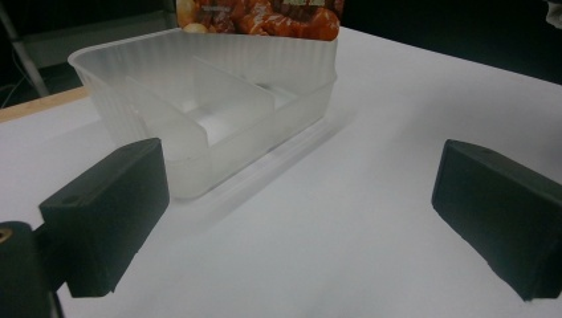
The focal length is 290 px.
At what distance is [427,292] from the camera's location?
19.3cm

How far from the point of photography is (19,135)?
0.29 metres

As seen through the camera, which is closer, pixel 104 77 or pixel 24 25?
pixel 104 77

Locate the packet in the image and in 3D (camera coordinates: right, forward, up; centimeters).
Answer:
[257,17], at (-2.4, 29.3, 14.5)

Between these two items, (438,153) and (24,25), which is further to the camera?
(24,25)

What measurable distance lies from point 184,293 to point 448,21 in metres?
0.81

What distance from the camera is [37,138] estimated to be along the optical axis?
292 mm

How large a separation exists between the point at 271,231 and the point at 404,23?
2.654ft

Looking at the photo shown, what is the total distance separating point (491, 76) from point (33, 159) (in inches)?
25.89

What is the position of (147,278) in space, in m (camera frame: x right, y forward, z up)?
(-0.088, 0.189, -0.079)

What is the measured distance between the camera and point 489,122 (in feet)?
1.22

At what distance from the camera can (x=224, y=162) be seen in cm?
24.0

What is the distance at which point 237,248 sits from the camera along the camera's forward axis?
0.21 m

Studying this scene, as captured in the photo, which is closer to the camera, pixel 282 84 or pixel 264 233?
pixel 264 233

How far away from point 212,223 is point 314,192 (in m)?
0.09

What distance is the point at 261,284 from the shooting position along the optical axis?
0.627 feet

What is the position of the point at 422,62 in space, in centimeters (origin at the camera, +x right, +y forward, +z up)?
(26.1, 53.0, 17.9)

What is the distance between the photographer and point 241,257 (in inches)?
8.08
